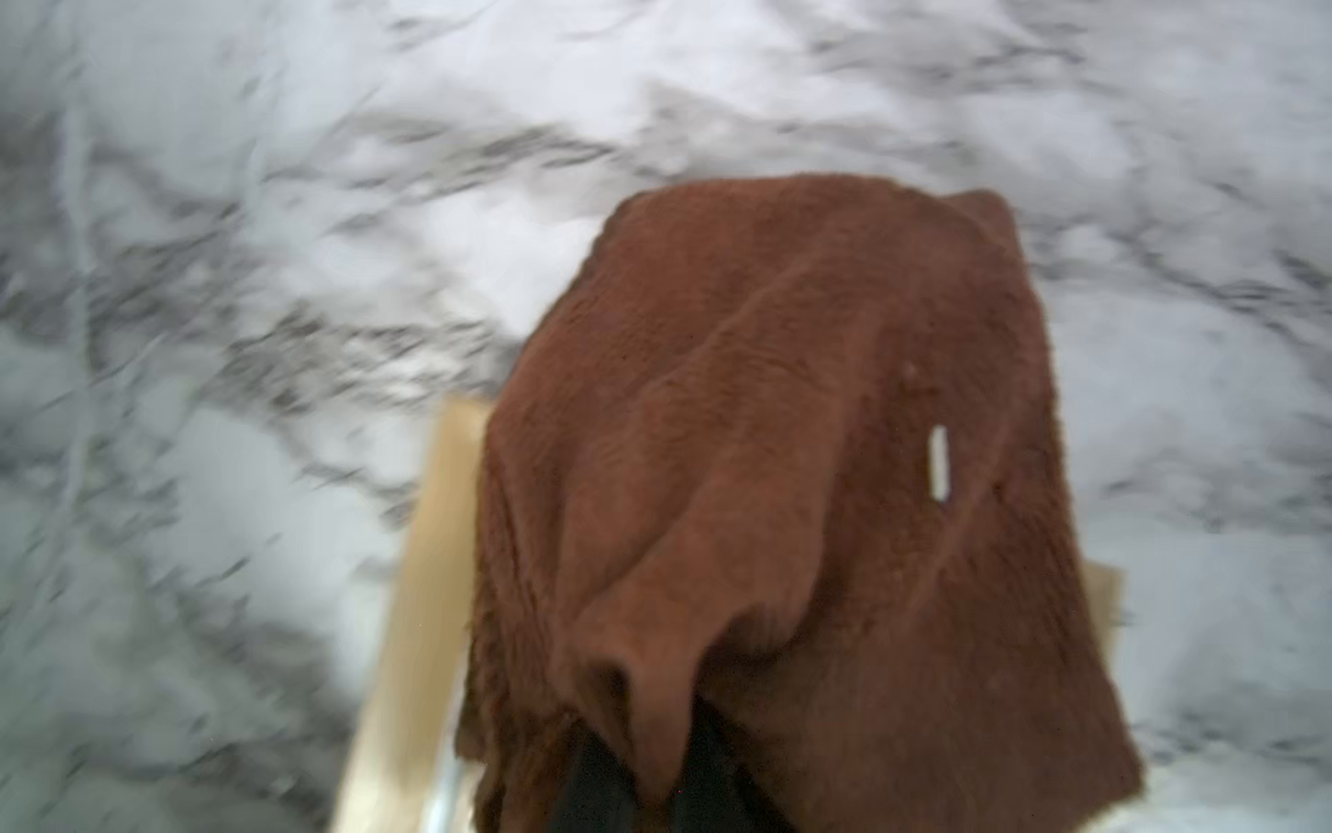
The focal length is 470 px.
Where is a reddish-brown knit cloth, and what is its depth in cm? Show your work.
Pixel: (677, 380)
Edge pixels: (479, 504), (1068, 504)
Span in pixels = 1068 − 479 = 589 px
Real span ≈ 12.4 cm
Depth = focal length × real span ÷ span in pixels = 470 × 12.4 ÷ 589 = 9.9 cm
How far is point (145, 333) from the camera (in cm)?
11.5
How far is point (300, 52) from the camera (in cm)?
11.9
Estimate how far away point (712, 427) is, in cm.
8.7
